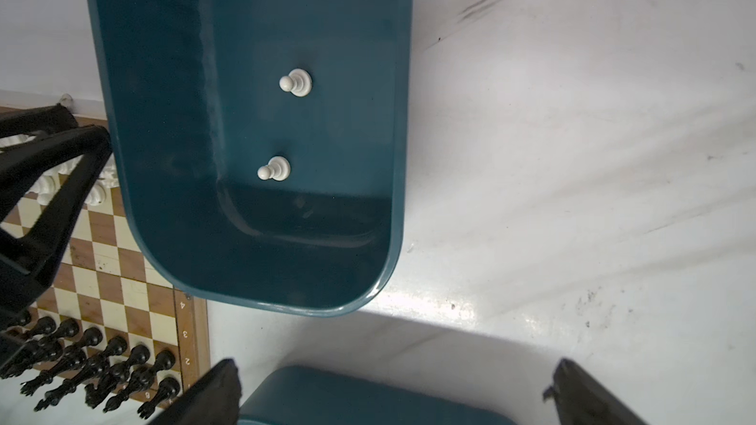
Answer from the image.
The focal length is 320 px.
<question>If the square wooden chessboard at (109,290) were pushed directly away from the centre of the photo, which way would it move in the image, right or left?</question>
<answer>left</answer>
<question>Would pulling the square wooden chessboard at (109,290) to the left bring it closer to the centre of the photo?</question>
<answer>no</answer>
